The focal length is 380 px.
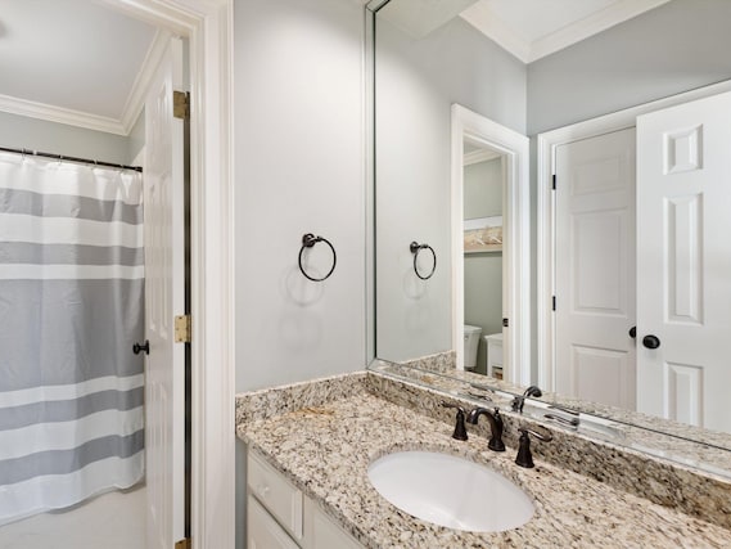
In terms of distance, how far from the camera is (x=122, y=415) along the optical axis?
92.3 inches

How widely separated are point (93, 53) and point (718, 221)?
8.75 ft

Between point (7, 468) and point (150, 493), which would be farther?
point (7, 468)

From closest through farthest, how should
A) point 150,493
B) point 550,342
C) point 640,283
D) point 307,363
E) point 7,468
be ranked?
point 640,283
point 550,342
point 307,363
point 150,493
point 7,468

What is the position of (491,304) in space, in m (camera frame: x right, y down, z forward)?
(0.38, 0.09, 1.14)

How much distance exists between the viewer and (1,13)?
164 centimetres

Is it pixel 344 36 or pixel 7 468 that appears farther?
pixel 7 468

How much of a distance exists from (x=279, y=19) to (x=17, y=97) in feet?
7.66

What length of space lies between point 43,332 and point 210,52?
195 centimetres

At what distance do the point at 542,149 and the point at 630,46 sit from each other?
26cm

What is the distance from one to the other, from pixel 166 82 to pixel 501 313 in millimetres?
1368

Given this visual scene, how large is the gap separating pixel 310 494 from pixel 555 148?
3.36 feet

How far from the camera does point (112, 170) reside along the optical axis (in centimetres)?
232

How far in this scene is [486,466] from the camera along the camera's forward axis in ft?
3.12

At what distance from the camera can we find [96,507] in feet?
6.91

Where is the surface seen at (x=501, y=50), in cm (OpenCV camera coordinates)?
(40, -66, 113)

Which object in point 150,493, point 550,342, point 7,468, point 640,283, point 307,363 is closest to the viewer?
point 640,283

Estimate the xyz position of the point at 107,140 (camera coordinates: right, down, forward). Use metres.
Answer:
(-1.98, -1.02, 2.84)

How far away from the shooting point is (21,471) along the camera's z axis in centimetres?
202

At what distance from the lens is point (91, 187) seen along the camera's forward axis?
7.35 feet

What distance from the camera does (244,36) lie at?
3.94 feet

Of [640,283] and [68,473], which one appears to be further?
[68,473]

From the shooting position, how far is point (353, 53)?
1.47 m
